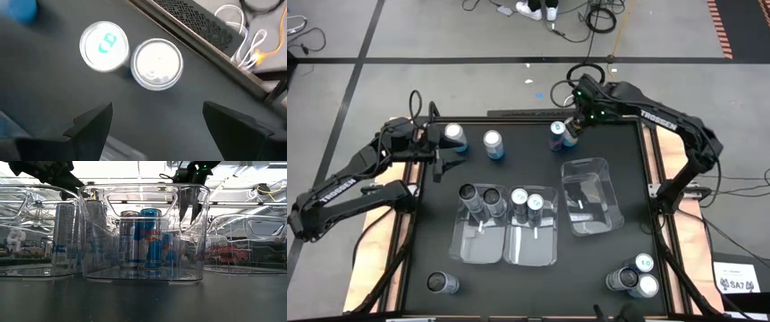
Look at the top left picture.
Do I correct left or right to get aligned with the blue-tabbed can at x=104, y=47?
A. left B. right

A

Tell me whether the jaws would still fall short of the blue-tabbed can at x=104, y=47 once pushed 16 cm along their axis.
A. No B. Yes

A

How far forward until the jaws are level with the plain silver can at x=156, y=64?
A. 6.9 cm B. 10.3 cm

A

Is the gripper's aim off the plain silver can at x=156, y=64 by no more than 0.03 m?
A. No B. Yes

B

